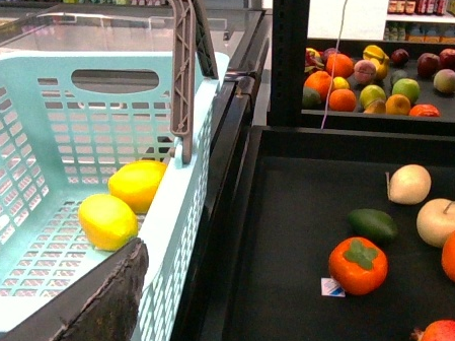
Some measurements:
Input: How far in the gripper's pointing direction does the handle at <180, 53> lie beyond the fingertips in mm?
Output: 185
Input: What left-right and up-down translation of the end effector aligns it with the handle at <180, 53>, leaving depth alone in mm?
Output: 67 to the left, 5 up
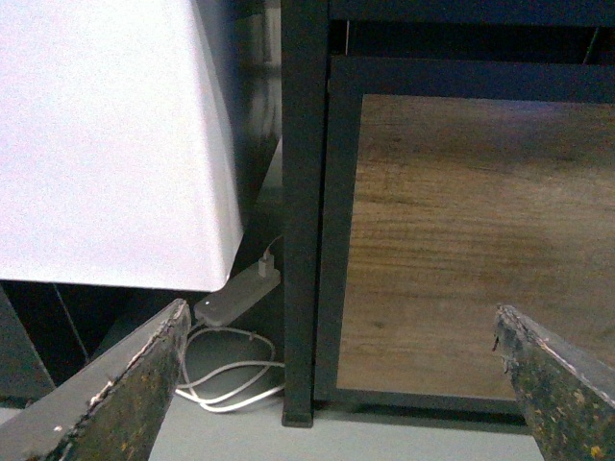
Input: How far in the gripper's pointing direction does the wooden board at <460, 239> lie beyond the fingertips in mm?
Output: 258
